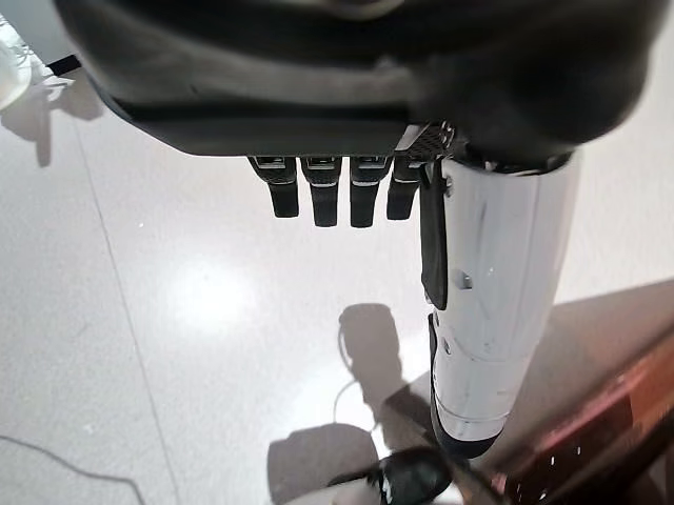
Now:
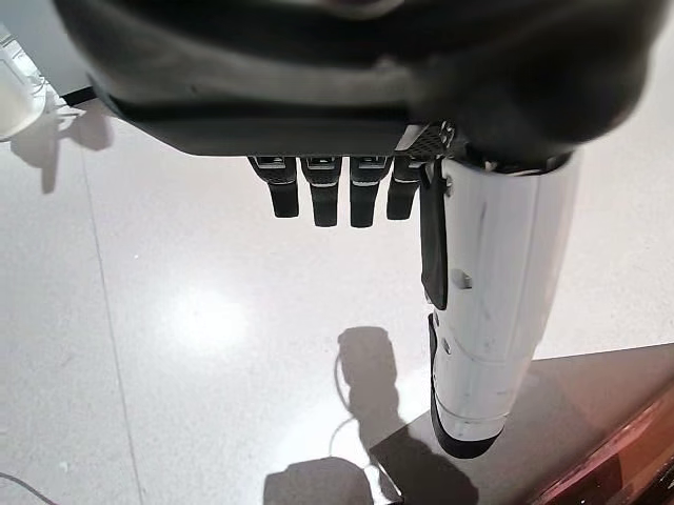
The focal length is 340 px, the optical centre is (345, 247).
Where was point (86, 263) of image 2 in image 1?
[91, 235]
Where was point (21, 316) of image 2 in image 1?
[31, 289]
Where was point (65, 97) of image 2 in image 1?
[51, 66]
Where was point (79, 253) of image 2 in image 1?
[83, 224]
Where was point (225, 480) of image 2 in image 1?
[247, 433]
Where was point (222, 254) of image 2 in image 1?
[228, 219]
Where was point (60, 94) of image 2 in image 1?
[46, 63]
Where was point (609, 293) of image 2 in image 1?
[618, 240]
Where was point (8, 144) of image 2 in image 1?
[0, 118]
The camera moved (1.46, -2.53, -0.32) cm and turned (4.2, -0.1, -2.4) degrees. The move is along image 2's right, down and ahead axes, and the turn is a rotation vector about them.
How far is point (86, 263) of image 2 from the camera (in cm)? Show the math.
Same point in image 1: (91, 235)
Lens distortion: small
Corrected for the turn = (91, 235) rotated by (-4.2, 0.1, 2.4) degrees = (92, 249)
Disparity in y = 249 - 263 = -14 px
Pixels from centre = 249 - 247 = 2 px
Depth = (focal length × move down - pixels from centre × move ahead) / disparity = (340 × (-2.53) - 2 × (-0.32)) / (-14) = (-860.2 - (-0.64)) / (-14) = -859.56 / (-14) = 61.4 cm
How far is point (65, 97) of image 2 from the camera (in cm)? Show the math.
Same point in image 1: (51, 66)
Lens distortion: small
Corrected for the turn = (51, 66) rotated by (-4.2, 0.1, 2.4) degrees = (70, 86)
Disparity in y = 86 - 97 = -11 px
Pixels from centre = 86 - 247 = -161 px
Depth = (focal length × move down - pixels from centre × move ahead) / disparity = (340 × (-2.53) - (-161) × (-0.32)) / (-11) = (-860.2 - 51.52) / (-11) = -911.72 / (-11) = 82.9 cm
